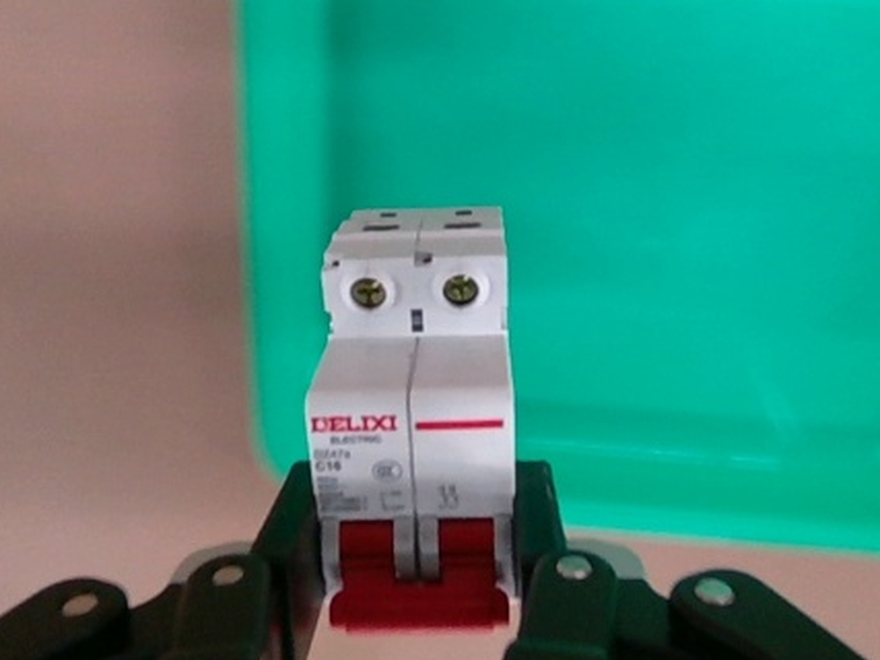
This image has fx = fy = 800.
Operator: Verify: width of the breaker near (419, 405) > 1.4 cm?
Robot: yes
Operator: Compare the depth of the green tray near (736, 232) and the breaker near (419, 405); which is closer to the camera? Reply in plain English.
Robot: The breaker is nearer.
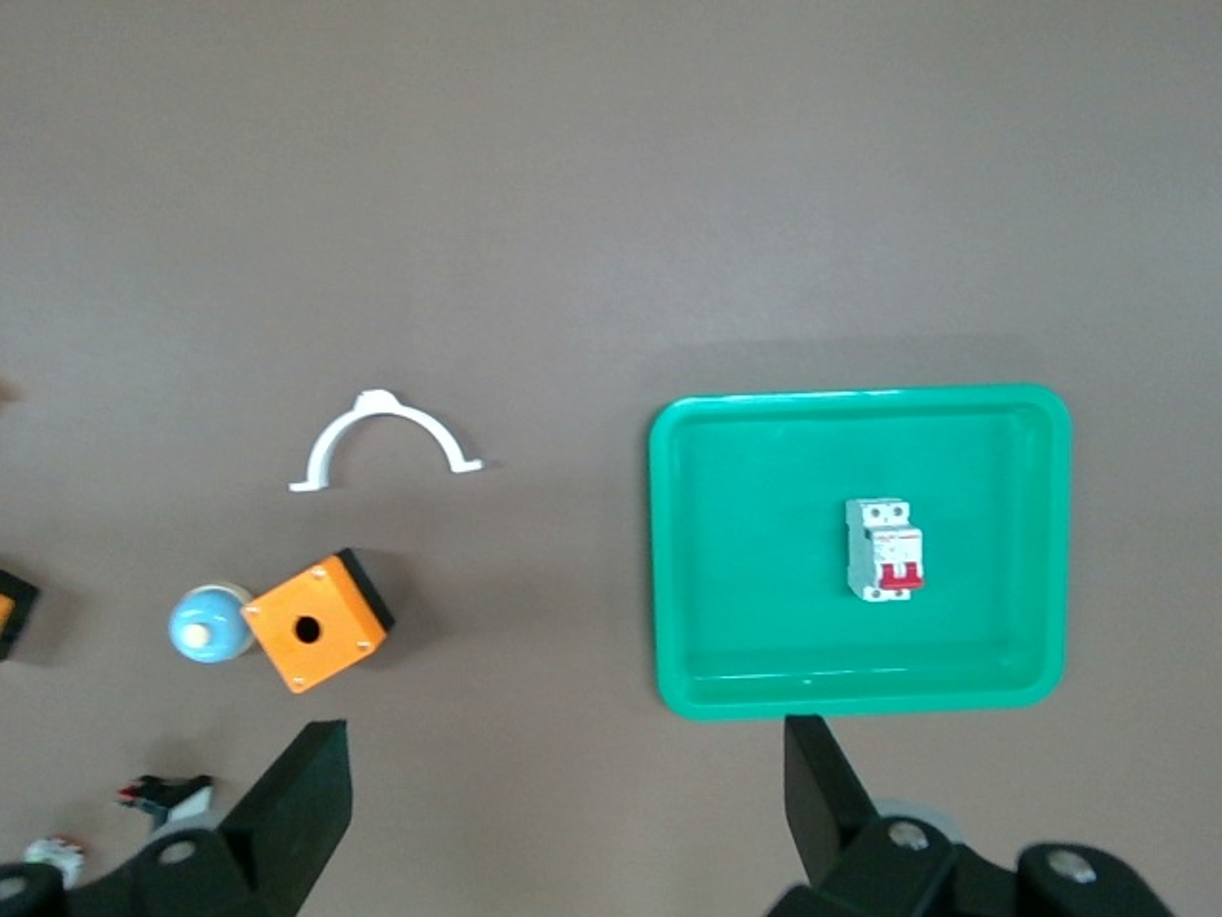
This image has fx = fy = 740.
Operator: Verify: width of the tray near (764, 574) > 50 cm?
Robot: no
